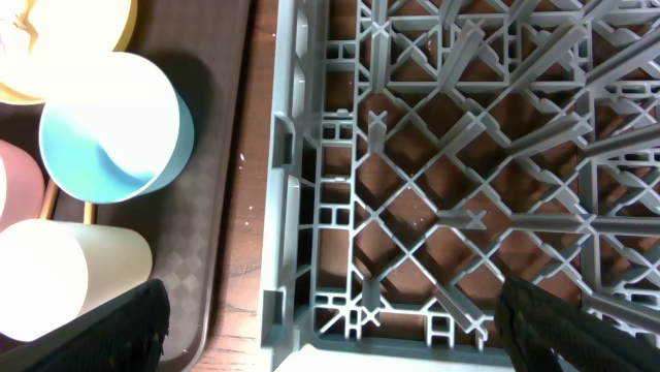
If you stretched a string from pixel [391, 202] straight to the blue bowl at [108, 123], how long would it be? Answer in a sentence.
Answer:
Taking depth into account, pixel [391, 202] and the blue bowl at [108, 123] are 25.8 cm apart.
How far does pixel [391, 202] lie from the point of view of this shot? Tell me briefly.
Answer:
Pixel [391, 202] appears at a camera distance of 26.0 cm.
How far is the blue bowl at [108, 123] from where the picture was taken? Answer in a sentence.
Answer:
The range from the camera to the blue bowl at [108, 123] is 29.8 cm.
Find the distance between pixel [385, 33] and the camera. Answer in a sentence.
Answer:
From the viewpoint of this photo, pixel [385, 33] is 19.1 cm away.
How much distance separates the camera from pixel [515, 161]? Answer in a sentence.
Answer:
Relative to the camera, pixel [515, 161] sits at a depth of 26.0 cm.
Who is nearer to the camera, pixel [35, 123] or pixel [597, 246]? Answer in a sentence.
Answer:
Looking at pixel [35, 123] and pixel [597, 246], what sits nearer the lens is pixel [597, 246].
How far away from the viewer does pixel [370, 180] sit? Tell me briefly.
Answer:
Judging by eye, pixel [370, 180] is 27.5 cm from the camera.
